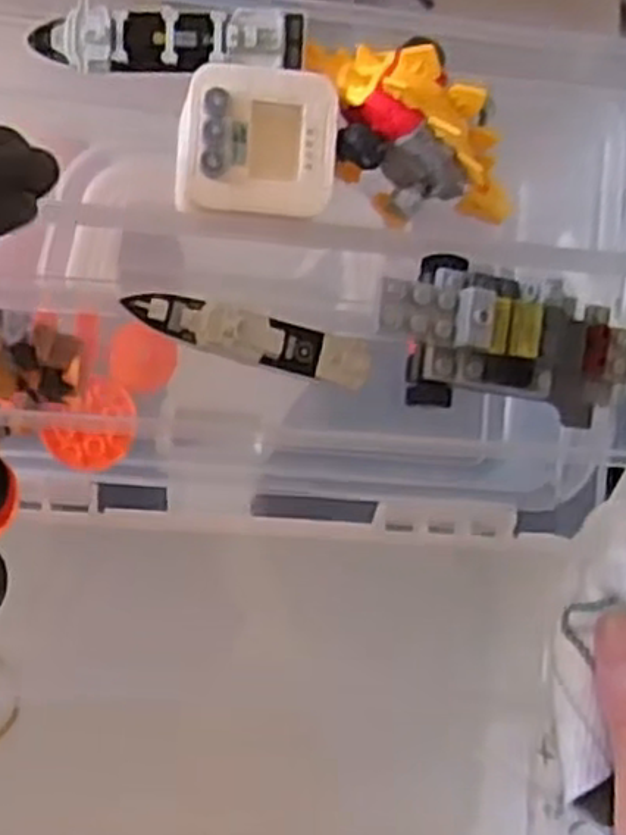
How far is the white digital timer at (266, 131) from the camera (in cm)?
27.3
